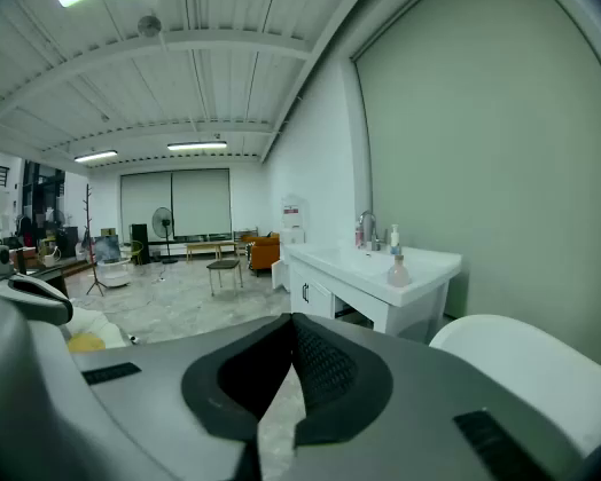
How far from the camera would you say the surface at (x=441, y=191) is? 819 mm
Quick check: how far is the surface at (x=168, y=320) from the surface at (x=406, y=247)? 2294 mm
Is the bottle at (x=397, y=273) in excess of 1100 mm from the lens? no
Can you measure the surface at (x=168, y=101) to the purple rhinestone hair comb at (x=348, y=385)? I can't find the purple rhinestone hair comb in this picture.
